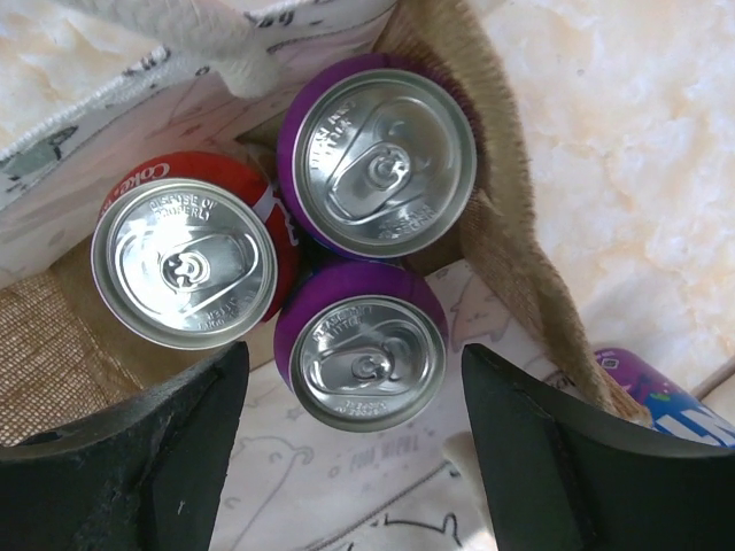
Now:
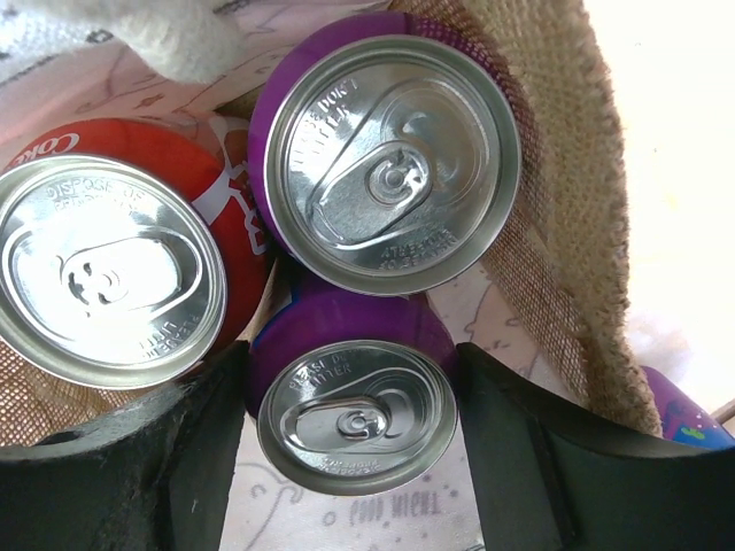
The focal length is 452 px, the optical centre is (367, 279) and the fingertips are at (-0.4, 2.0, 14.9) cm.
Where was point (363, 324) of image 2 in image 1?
[368, 283]
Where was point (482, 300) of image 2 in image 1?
[466, 285]
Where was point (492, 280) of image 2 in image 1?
[474, 270]
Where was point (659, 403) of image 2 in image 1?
[627, 371]
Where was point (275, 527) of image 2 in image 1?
[289, 484]
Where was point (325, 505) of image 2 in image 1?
[331, 462]
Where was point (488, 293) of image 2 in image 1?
[471, 280]
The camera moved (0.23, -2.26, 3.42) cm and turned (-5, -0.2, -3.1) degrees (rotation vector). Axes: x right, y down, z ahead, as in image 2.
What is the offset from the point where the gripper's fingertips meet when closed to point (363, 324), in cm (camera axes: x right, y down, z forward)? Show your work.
Match in image 1: (368, 283)
Lens distortion: small
With the camera's turn undone = (368, 283) rotated by (5, 0.2, 3.1) degrees = (370, 244)
Shift in y = 244 − 324 = -80 px
Pixels from centre = 244 − 279 = -35 px
Depth = (focal length × move down − pixels from centre × move ahead) ÷ shift = (452 × (-2.26) − (-35) × 3.42) ÷ (-80) = (-1021.52 − (-119.7)) ÷ (-80) = -901.82 ÷ (-80) = 11.3 cm
Right of the camera = (x − centre x) × depth ÷ focal length = (363 − 367) × 11.3 ÷ 452 = -0.1 cm
Down from the camera = (y − centre y) × depth ÷ focal length = (324 − 279) × 11.3 ÷ 452 = 1.1 cm
Offset = (right, down, depth) − fingertips = (-0.1, 1.1, 11.3) − (-0.4, 2.0, 14.9) = (0.3, -0.9, -3.6) cm
Would the fingertips close on that exact spot? no
